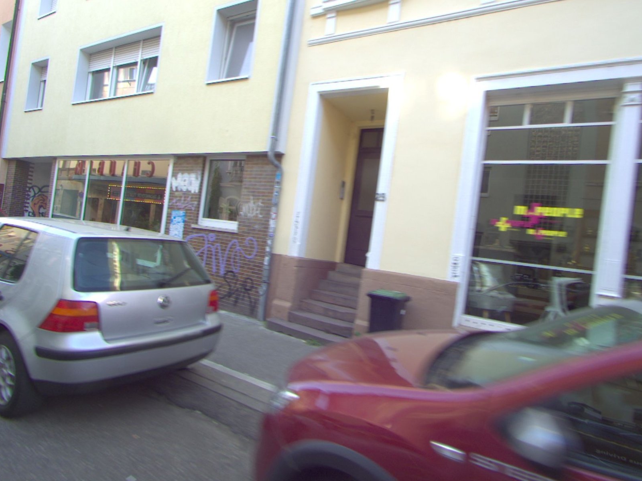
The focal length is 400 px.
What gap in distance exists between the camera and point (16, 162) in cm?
1268

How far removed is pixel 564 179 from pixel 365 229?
491 cm

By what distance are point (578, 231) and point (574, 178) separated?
1.14 meters

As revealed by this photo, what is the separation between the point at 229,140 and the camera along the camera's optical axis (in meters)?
7.44

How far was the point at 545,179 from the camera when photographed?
352 inches

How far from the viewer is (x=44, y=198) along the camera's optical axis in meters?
13.4

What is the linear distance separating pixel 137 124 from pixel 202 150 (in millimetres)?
2318

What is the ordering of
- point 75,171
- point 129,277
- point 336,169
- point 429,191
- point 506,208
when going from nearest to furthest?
point 129,277, point 429,191, point 336,169, point 506,208, point 75,171

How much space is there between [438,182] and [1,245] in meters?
4.85

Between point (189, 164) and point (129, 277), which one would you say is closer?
point (129, 277)

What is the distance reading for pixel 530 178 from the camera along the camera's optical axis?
910cm

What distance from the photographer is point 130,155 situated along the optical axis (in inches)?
356

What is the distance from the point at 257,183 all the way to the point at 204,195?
1.53 m

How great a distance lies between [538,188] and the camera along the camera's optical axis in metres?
9.03

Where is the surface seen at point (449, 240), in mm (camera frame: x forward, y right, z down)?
(5257, 1722, 3)

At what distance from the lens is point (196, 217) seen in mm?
7981

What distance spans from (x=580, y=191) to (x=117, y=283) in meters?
9.15

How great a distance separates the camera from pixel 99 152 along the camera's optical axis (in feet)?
32.0

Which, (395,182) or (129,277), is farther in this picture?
(395,182)

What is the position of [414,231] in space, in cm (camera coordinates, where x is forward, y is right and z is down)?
(553, 131, -12)

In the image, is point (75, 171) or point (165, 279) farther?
point (75, 171)

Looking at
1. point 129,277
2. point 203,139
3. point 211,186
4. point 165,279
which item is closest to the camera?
point 129,277

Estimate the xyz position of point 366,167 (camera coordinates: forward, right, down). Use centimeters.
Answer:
(816, 95, -145)
